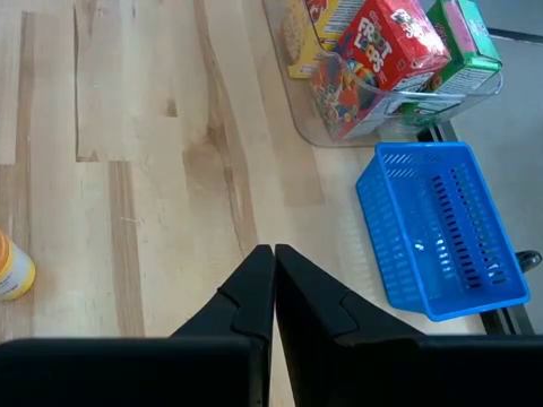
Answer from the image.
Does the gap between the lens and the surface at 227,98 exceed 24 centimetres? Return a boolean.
True

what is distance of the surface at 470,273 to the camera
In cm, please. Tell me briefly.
Estimated at 36.8 centimetres.

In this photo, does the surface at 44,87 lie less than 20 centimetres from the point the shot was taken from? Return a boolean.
False

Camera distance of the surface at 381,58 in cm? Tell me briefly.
I'd say 30.7 centimetres.

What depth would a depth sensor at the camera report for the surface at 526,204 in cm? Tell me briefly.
The depth is 180.7 centimetres.

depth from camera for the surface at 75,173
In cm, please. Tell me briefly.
Close to 28.6 centimetres.

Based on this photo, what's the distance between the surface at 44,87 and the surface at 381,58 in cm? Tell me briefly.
Best guess: 28.5 centimetres.

